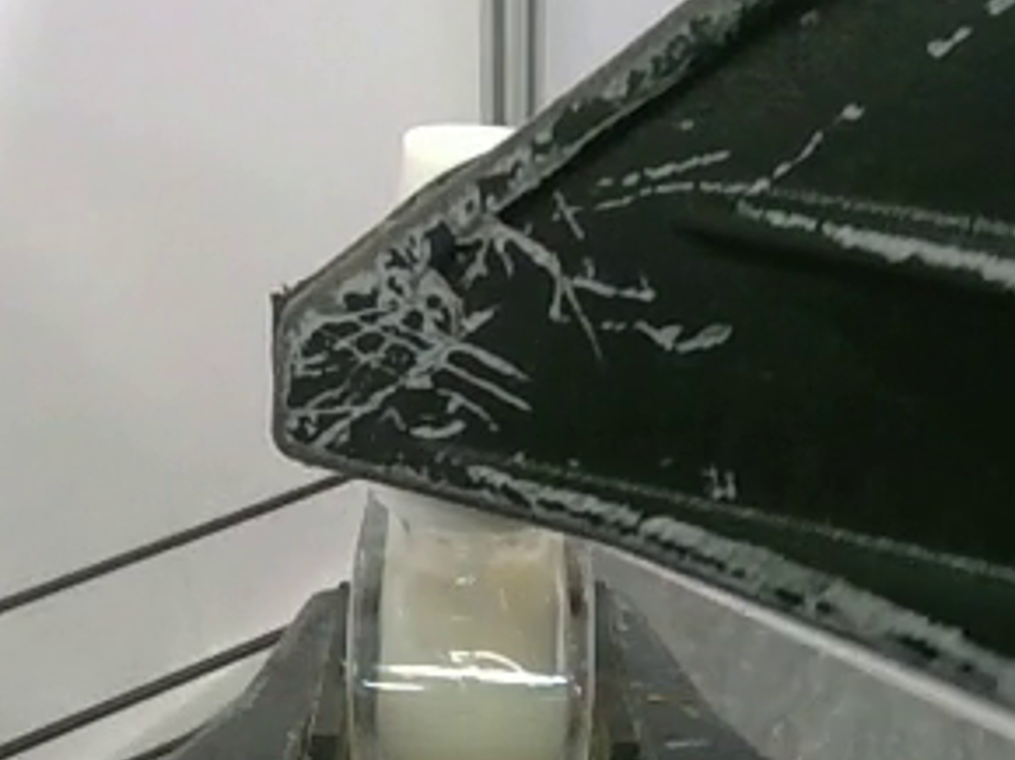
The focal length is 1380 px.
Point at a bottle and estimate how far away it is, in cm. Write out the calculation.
Location: (467, 614)
Opposite edges: (351, 714), (589, 714)
Span in pixels = 589 - 351 = 238 px
True span: about 2.0 cm
Depth = focal length * true span / span in pixels = 1380 * 2.0 / 238 = 11.6 cm
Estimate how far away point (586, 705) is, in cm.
11.8
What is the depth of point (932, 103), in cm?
8.2
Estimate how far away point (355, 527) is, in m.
0.916
